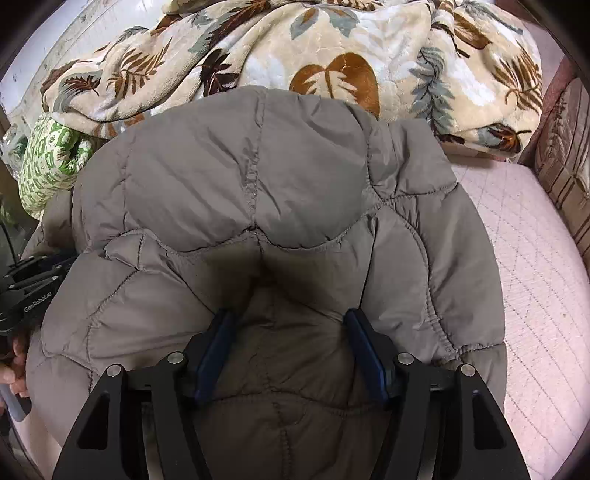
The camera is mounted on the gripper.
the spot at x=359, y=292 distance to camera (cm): 11.3
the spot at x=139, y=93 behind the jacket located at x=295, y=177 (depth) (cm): 10.5
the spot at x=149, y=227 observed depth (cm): 11.9
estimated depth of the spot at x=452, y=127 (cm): 17.9
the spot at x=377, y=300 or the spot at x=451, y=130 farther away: spot at x=451, y=130
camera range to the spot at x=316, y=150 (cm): 10.9
